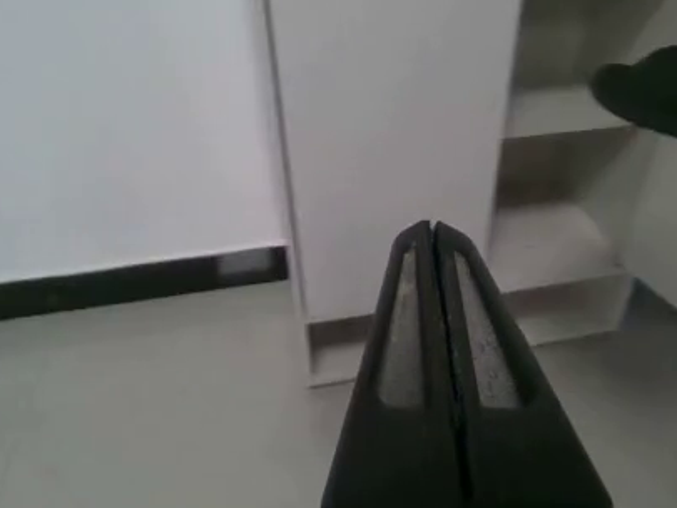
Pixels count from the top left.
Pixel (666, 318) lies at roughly 72.4 centimeters from the camera.
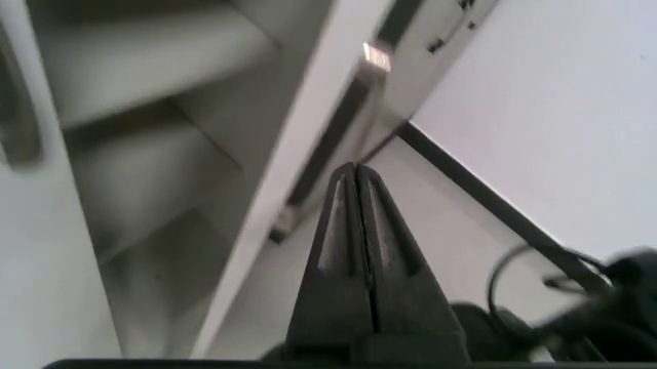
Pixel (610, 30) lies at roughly 69.2 centimeters from the camera.
